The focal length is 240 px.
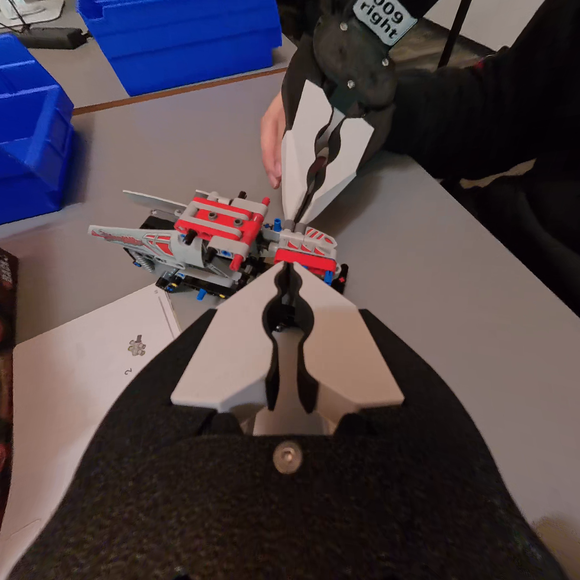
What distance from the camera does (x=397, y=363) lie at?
7.5cm

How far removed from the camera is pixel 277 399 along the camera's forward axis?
0.18 meters

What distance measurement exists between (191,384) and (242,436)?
2.4 cm

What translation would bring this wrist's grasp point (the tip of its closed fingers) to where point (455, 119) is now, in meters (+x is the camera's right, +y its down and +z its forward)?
(0.190, -0.181, 0.126)

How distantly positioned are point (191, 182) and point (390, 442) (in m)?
0.33

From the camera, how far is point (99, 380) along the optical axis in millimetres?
188

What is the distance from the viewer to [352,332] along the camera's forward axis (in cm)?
8.7

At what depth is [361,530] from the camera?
4.1 centimetres

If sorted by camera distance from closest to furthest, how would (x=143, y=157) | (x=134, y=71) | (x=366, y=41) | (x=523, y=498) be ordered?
1. (x=523, y=498)
2. (x=366, y=41)
3. (x=143, y=157)
4. (x=134, y=71)

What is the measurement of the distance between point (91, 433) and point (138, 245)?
5.34 inches

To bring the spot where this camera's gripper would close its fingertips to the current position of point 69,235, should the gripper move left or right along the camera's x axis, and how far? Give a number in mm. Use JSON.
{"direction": "left", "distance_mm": 240}

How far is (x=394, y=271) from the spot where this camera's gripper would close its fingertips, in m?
0.12

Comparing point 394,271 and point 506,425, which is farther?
point 394,271

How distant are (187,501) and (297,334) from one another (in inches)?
6.25

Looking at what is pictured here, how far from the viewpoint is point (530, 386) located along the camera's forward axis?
175 millimetres

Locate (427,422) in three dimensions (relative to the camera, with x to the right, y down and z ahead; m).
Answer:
(0.034, 0.033, 0.060)

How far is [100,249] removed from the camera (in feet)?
0.83

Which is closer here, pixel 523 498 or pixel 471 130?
pixel 523 498

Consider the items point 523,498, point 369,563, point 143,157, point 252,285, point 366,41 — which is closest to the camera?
point 369,563

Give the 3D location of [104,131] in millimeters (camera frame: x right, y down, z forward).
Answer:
(-280, -238, 367)

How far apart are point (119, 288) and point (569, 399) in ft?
1.21

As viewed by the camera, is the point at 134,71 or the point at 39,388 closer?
the point at 39,388

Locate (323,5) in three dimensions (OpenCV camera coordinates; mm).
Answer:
(103, -880, 753)

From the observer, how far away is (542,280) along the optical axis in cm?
24.3

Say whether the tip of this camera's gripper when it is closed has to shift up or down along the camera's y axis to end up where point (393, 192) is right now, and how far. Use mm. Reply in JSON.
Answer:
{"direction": "up", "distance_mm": 98}

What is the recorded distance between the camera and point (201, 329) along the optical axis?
87 mm

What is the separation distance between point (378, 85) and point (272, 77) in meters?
0.35
